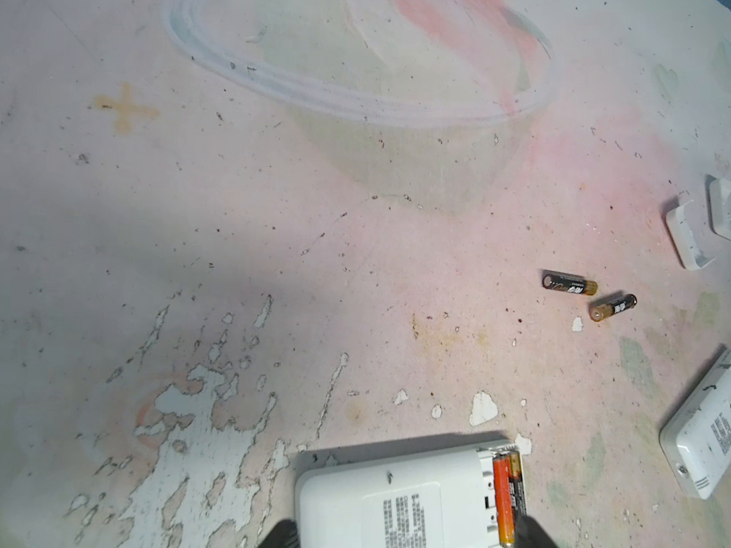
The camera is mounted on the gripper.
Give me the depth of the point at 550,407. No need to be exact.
9 inches.
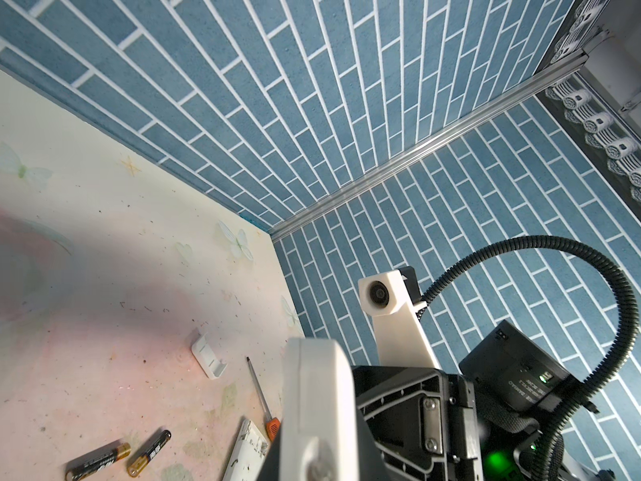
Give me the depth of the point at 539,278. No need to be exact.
26 inches.
